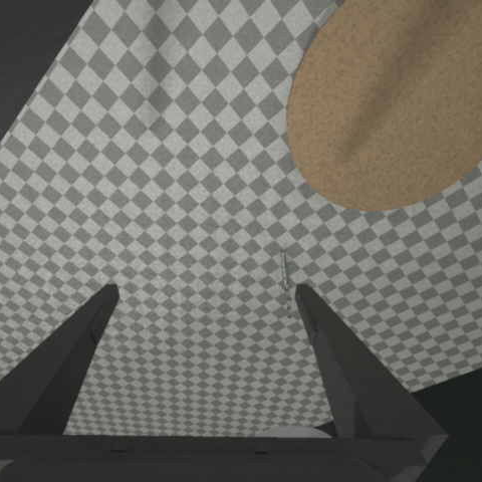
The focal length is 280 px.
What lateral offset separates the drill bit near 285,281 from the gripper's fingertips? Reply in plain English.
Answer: Taken left-right from the claw, the drill bit near 285,281 is located 4.9 cm to the right.
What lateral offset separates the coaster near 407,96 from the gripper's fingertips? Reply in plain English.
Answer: Taken left-right from the claw, the coaster near 407,96 is located 8.8 cm to the right.
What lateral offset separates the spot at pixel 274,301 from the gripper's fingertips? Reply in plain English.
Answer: Taken left-right from the claw, the spot at pixel 274,301 is located 4.5 cm to the right.
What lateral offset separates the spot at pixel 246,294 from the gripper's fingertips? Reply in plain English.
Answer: Taken left-right from the claw, the spot at pixel 246,294 is located 2.5 cm to the right.
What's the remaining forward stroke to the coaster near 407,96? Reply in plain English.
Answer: Ignoring sideways offset, the coaster near 407,96 is ahead of the fingertips along the approach axis by 3.1 cm.
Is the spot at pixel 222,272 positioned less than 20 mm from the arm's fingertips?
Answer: no
